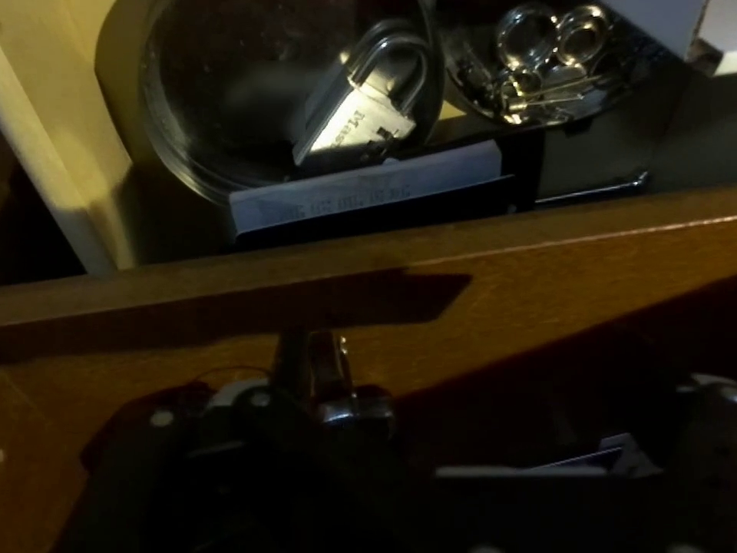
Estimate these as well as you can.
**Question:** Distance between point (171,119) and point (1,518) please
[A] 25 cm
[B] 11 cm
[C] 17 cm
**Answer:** [C]

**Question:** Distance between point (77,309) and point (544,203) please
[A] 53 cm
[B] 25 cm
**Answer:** [B]

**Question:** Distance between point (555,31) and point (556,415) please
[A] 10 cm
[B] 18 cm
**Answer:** [B]

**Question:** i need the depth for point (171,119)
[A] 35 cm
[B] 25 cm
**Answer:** [B]

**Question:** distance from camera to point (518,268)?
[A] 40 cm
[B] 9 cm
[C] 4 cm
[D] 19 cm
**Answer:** [D]

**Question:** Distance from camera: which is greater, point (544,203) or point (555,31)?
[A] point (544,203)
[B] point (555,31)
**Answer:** [A]

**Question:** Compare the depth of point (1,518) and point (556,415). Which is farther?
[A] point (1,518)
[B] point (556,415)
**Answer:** [B]

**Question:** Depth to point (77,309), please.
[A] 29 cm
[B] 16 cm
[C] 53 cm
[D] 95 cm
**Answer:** [B]

